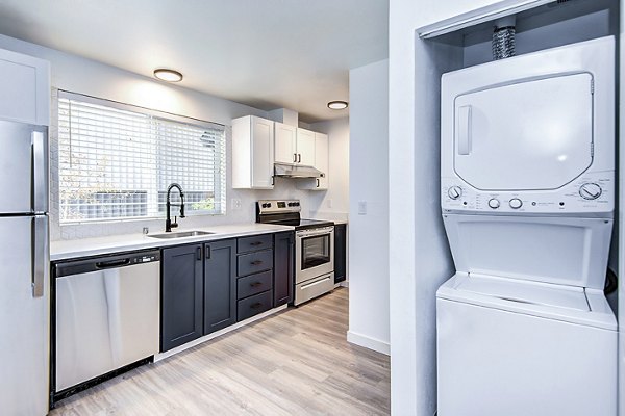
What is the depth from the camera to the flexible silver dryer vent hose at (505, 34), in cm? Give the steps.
Edge pixels: (504, 17), (504, 58)
Real size across the view ≈ 17.9 cm
Size in the image = 58 - 17 = 41 px
Focal length ≈ 330 px
Depth = focal length · real size / size in the image = 330 · 17.9 / 41 = 144.1 cm
